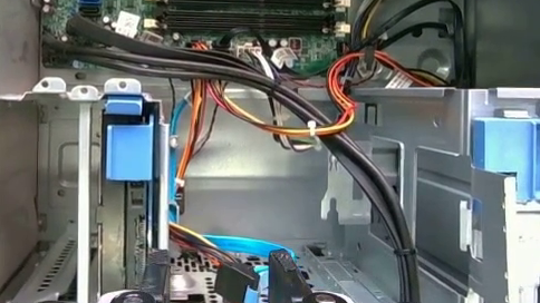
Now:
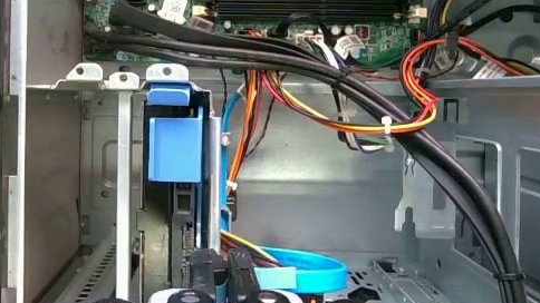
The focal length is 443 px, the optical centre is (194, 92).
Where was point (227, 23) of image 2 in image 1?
[175, 35]
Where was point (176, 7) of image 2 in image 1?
[130, 23]
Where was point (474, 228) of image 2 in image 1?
[380, 214]
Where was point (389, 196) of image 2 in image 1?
[317, 189]
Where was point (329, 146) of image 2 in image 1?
[266, 145]
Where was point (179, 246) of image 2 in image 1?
[133, 236]
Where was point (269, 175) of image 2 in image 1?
[214, 172]
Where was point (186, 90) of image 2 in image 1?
[139, 101]
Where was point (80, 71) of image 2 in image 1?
[45, 85]
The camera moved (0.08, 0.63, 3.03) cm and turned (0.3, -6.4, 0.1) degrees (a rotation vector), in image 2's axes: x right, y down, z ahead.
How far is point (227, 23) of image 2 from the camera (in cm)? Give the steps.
Match in image 1: (175, 35)
Lens distortion: small
With the camera's turn undone = (175, 35) rotated by (-0.3, 6.4, -0.1) degrees = (224, 37)
Disparity in y = 37 − 23 = 14 px
Pixels from centre = 37 − 92 = -55 px
Depth = (focal length × move down − pixels from centre × move ahead) ÷ disparity = (443 × 0.63 − (-55) × 3.03) ÷ 14 = (279.09 − (-166.65)) ÷ 14 = 445.74 ÷ 14 = 31.8 cm
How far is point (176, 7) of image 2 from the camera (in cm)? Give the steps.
Match in image 1: (130, 23)
Lens distortion: small
With the camera's turn undone = (130, 23) rotated by (-0.3, 6.4, -0.1) degrees = (180, 26)
Disparity in y = 26 − 7 = 19 px
Pixels from centre = 26 − 92 = -66 px
Depth = (focal length × move down − pixels from centre × move ahead) ÷ disparity = (443 × 0.63 − (-66) × 3.03) ÷ 19 = (279.09 − (-199.98)) ÷ 19 = 479.07 ÷ 19 = 25.2 cm
